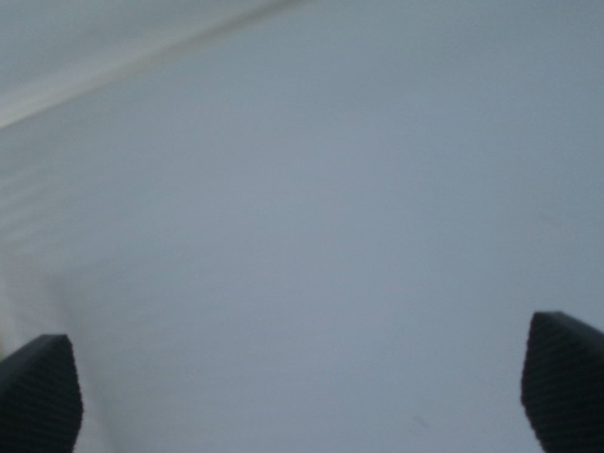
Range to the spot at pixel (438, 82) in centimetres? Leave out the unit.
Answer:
52.6
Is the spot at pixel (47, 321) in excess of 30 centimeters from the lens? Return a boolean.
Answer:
True
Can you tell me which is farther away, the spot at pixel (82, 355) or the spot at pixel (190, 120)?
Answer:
spot at pixel (190, 120)
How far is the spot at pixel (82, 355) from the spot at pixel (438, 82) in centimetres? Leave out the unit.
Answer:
38.9
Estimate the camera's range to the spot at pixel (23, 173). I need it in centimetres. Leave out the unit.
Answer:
51.4
